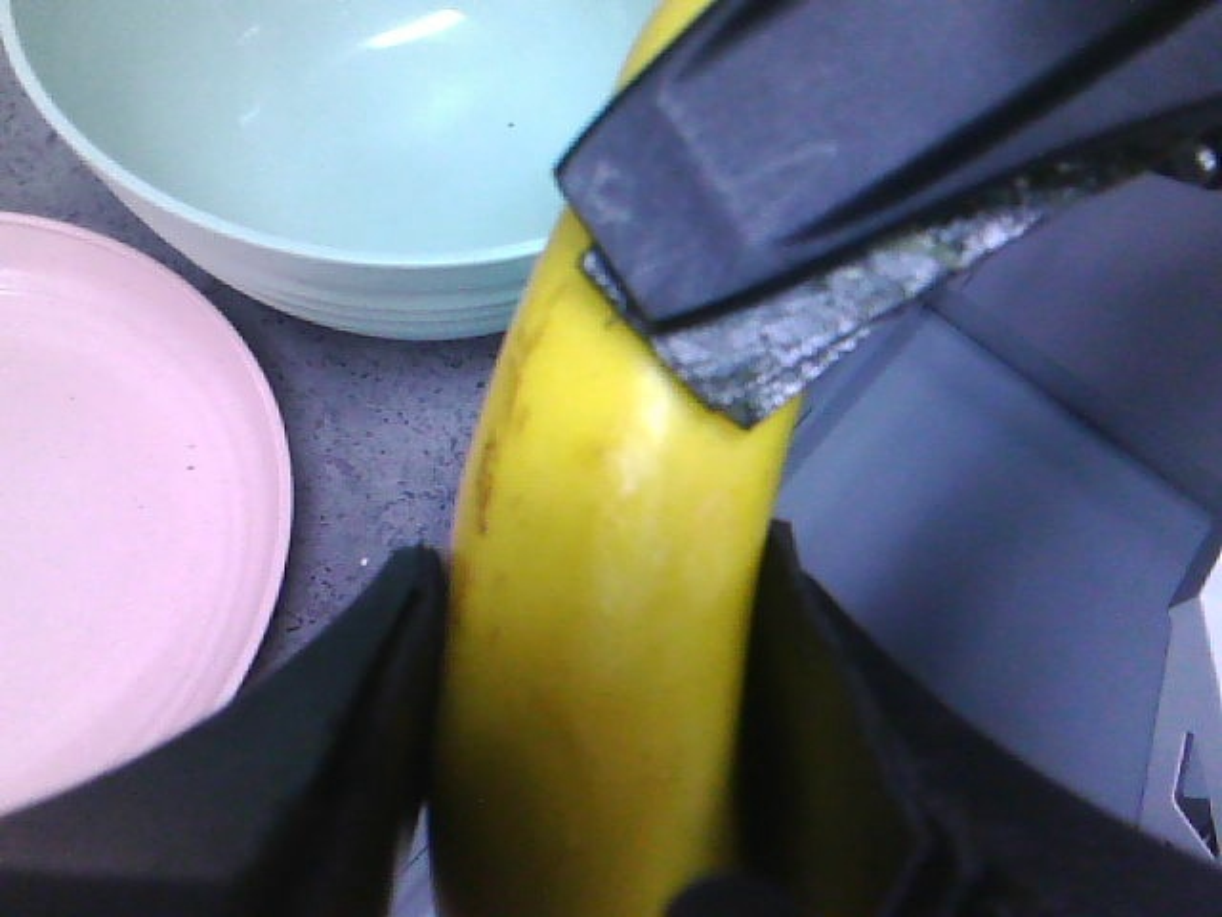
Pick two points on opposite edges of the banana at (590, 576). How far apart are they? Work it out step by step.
Actual size ≈ 3.6 cm
Endpoints: (452, 557), (751, 598)
Size in pixels = √((751 − 452)² + (598 − 557)²) = 302 px
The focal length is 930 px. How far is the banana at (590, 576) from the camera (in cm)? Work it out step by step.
Distance = focal length × actual size / size in pixels = 930 × 3.6 / 302 = 11.1 cm
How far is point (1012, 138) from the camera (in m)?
0.084
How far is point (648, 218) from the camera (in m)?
0.095
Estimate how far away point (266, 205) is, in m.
0.298
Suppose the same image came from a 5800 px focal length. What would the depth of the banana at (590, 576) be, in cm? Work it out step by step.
Distance = focal length × actual size / size in pixels = 5800 × 3.6 / 302 = 69.1 cm
